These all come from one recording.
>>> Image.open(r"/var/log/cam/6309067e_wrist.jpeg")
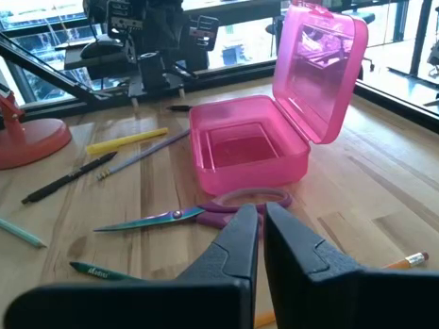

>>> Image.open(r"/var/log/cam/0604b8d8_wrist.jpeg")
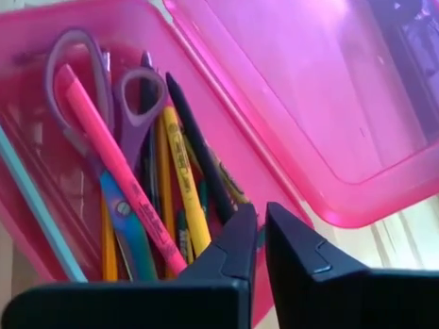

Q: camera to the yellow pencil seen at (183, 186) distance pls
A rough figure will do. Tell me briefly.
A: Approximately 17 centimetres.
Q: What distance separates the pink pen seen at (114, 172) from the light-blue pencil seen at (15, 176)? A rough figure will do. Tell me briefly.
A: Roughly 5 centimetres in a straight line.
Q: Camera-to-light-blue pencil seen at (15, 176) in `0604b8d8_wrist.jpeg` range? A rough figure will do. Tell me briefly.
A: 16 centimetres, roughly.
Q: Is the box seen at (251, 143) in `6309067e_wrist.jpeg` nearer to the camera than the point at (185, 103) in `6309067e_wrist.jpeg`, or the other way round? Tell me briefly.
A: The box seen at (251, 143) in `6309067e_wrist.jpeg` sits closer.
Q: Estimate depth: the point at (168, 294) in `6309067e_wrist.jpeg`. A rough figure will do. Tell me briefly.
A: About 3 centimetres from the camera.
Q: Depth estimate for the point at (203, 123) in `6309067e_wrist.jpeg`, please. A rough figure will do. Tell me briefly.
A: Approximately 52 centimetres.
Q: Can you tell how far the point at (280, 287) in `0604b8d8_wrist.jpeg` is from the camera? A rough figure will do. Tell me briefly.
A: Somewhere near 8 centimetres.
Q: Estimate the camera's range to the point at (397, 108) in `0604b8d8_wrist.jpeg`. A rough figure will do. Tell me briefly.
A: It's 17 centimetres away.
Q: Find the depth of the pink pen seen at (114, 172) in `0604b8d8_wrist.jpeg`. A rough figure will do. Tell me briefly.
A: I'd estimate 16 centimetres.
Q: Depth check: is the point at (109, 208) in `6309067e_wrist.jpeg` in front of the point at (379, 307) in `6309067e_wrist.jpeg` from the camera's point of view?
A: no
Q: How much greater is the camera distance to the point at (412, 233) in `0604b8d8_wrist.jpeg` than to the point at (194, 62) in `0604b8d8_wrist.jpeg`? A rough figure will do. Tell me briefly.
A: Roughly 7 centimetres farther from the camera.
